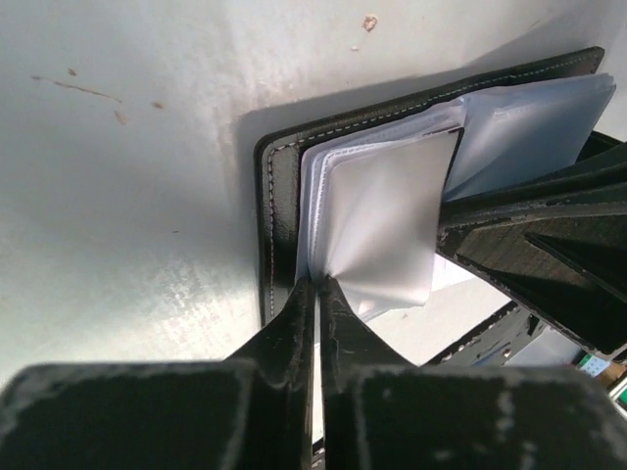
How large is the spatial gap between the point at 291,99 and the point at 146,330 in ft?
0.268

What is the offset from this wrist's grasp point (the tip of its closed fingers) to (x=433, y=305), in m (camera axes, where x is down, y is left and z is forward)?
(0.023, -0.069, 0.096)

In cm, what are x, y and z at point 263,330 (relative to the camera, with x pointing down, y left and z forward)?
(2.2, 1.1, 9.6)

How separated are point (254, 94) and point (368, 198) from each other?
0.049m

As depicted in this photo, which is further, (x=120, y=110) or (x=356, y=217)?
(x=356, y=217)

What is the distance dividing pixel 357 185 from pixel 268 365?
0.219 ft

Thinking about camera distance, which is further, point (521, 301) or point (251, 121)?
point (521, 301)

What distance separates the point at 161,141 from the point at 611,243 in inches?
5.99

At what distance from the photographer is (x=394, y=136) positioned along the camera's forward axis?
125 millimetres

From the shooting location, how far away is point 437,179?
0.468 ft

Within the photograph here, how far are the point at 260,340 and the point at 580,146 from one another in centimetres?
16.2

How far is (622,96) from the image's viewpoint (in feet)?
0.721

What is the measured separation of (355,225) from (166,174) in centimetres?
6.0

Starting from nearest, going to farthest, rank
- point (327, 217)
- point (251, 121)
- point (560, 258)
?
point (251, 121)
point (327, 217)
point (560, 258)

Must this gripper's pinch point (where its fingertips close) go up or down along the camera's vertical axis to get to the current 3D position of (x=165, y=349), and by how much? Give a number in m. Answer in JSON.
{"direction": "down", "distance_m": 0.019}

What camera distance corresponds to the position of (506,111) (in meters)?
0.139

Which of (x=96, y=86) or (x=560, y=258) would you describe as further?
(x=560, y=258)

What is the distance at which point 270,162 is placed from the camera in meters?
0.114

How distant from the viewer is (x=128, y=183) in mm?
99

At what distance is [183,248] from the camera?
119 mm

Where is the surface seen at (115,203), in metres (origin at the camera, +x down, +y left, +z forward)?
(-0.008, 0.047, 0.100)

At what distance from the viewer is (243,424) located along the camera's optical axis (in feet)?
0.103

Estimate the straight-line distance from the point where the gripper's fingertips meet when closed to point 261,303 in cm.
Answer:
2.2

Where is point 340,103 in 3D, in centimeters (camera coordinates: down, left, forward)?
(-3.7, -0.8, 11.9)

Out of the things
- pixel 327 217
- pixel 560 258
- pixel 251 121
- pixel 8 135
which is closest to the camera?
pixel 8 135

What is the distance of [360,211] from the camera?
0.435 feet

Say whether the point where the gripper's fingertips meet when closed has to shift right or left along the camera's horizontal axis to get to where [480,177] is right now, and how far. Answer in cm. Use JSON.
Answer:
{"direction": "right", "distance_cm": 6.1}
